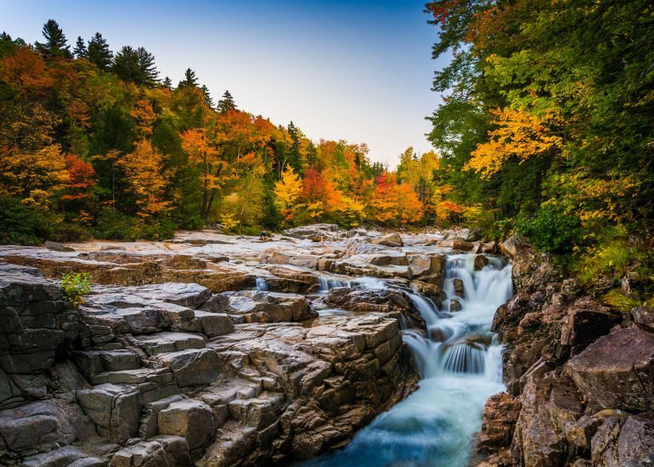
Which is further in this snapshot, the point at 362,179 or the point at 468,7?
the point at 362,179

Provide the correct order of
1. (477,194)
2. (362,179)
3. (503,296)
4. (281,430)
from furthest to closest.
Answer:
(362,179)
(477,194)
(503,296)
(281,430)

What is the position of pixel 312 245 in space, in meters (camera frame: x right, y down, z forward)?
(-1.21, 1.02, 25.80)

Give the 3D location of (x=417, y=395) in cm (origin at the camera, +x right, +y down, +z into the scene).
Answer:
(258, 460, 875)

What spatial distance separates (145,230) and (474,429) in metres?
23.2

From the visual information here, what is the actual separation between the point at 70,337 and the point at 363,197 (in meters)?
42.2

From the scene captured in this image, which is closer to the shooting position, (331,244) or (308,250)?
(308,250)

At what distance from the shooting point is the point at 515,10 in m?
8.28

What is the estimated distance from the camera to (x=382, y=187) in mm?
46844

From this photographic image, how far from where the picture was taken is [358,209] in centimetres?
4203

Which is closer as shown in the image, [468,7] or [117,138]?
[468,7]

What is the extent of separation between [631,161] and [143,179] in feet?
90.0

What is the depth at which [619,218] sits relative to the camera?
7742 millimetres

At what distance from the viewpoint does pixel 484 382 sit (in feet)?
29.3

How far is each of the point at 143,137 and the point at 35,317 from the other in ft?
83.4

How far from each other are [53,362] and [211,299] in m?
4.24

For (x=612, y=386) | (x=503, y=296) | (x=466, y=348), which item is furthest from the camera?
(x=503, y=296)

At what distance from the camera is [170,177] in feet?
89.3

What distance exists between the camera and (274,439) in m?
6.35

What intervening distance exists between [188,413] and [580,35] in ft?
32.9

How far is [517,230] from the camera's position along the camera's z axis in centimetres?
1014

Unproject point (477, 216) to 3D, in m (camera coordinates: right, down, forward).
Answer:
(9.37, -1.04, 19.16)

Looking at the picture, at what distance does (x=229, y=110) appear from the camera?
109 ft
